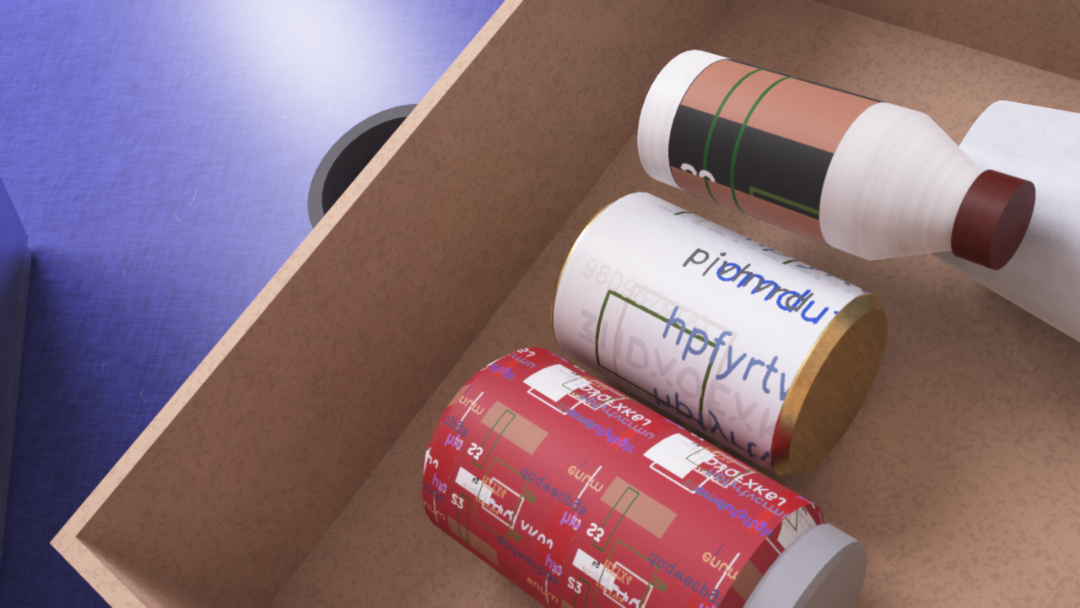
<question>Along the viewing direction, how far away is the bottle at x=827, y=164? Roughly is fine.</question>
<answer>367 millimeters</answer>
<question>Which one is less deep in the scene, the can at x=719, y=330 or pixel x=769, y=57?</question>
<answer>the can at x=719, y=330</answer>
<question>Please identify which of pixel x=148, y=38 and pixel x=646, y=116 is nearest the camera.</question>
<answer>pixel x=646, y=116</answer>
